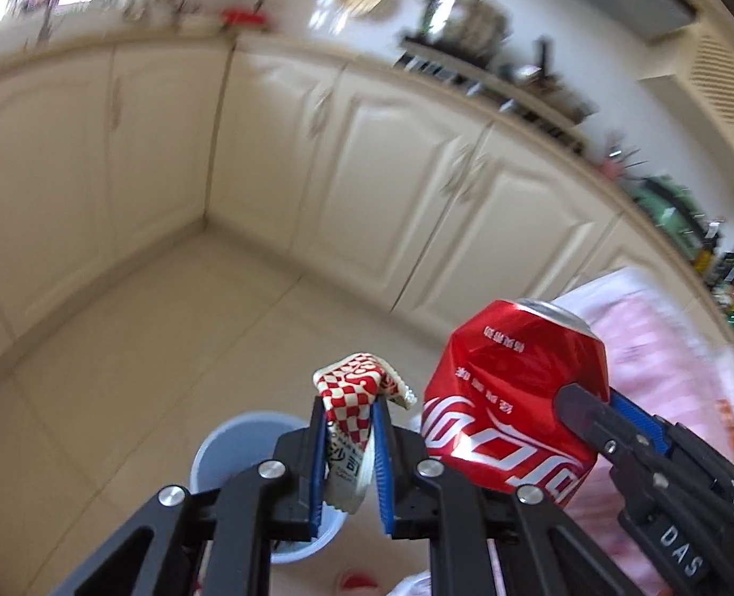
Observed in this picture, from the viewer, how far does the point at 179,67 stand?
2.121ft

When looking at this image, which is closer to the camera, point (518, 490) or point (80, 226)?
point (518, 490)

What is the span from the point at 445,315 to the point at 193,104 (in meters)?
1.059

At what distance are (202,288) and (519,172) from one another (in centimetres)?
100.7

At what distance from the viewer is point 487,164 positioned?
0.747 m

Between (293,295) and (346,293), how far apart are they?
18.6 cm

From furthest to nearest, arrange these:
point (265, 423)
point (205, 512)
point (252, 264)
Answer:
point (252, 264) → point (265, 423) → point (205, 512)

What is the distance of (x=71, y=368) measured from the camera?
600 millimetres

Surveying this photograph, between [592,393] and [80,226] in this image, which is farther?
[80,226]

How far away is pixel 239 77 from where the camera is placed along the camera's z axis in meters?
0.829

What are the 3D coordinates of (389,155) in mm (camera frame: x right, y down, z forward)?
(66, -387, 833)

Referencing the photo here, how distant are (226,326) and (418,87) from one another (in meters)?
0.862

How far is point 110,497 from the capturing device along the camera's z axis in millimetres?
441

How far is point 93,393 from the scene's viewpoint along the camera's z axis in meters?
0.592

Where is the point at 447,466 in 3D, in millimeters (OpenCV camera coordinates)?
(21, 42, 74)

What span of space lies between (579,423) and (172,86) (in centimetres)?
108.0

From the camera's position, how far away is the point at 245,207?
1095mm

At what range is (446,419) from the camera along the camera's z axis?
124 mm

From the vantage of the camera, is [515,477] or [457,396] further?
[457,396]

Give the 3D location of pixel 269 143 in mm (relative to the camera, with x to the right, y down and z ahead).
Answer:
(-300, -499, 929)

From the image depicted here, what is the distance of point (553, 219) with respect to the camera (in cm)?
74.4

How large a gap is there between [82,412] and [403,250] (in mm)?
1004

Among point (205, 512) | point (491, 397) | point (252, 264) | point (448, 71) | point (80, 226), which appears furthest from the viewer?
point (252, 264)
